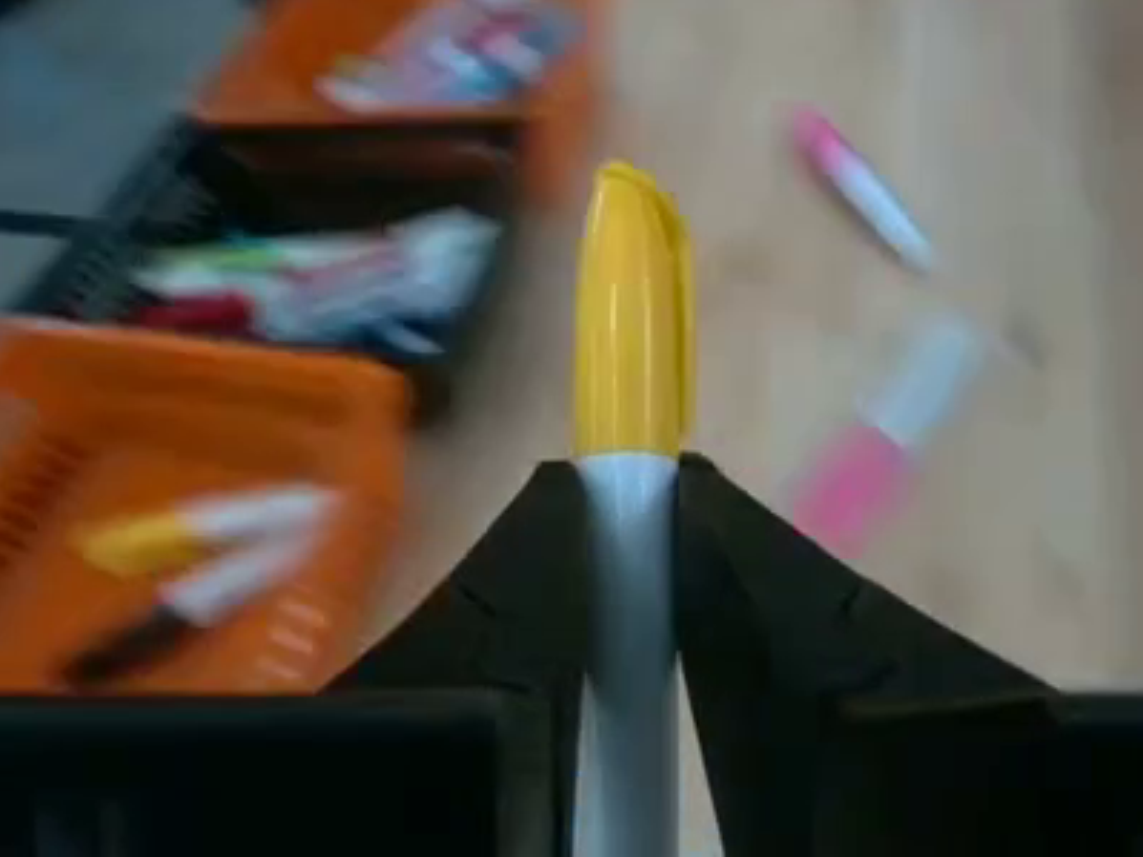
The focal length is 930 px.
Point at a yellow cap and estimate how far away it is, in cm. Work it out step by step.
Location: (625, 296)
Edges: (577, 308), (691, 308)
Span in the image = 691 - 577 = 114 px
Actual span: about 1.4 cm
Distance = focal length * actual span / span in the image = 930 * 1.4 / 114 = 11.4 cm
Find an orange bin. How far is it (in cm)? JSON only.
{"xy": [116, 500], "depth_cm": 31.2}
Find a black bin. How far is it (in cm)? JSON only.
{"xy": [313, 282], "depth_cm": 32.6}
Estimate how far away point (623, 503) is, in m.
0.103
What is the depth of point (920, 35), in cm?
38.5
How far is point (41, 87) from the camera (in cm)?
254.5
